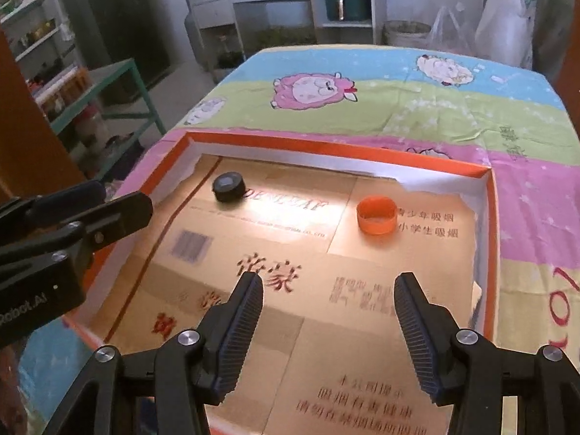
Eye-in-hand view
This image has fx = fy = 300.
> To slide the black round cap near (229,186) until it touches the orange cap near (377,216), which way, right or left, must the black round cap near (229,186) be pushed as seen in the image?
Right.
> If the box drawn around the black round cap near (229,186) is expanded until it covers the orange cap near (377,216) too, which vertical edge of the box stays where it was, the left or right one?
Left.
